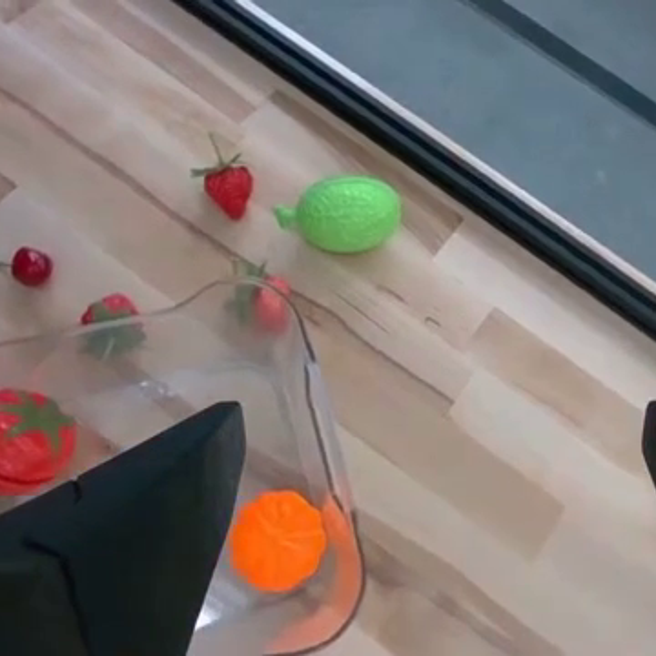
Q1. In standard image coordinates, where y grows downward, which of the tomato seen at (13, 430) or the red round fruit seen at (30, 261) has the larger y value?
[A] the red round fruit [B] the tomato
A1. B

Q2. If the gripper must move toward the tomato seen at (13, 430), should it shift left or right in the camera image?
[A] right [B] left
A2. B

